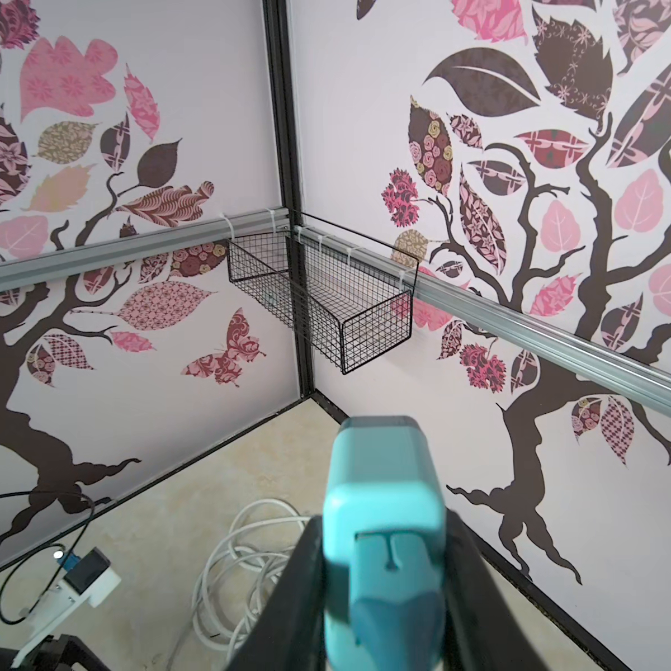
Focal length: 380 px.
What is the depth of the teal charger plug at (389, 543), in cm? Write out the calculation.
Physical size ≈ 2.5 cm
Endpoints: (322, 543), (445, 543)
Size in the image = 445 − 322 = 123 px
Depth = focal length × physical size ÷ size in the image = 380 × 2.5 ÷ 123 = 7.7 cm
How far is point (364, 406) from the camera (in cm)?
89.2
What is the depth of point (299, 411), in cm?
94.2
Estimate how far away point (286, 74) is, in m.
0.698
